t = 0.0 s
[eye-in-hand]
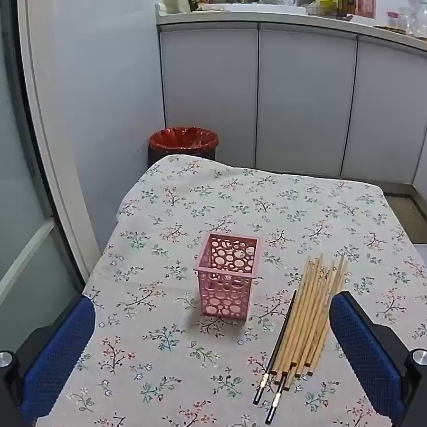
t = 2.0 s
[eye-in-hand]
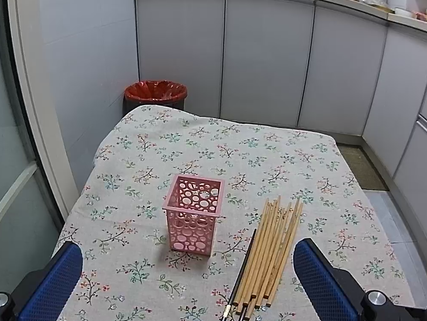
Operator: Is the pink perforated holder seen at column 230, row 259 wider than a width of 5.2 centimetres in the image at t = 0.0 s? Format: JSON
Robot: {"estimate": true}
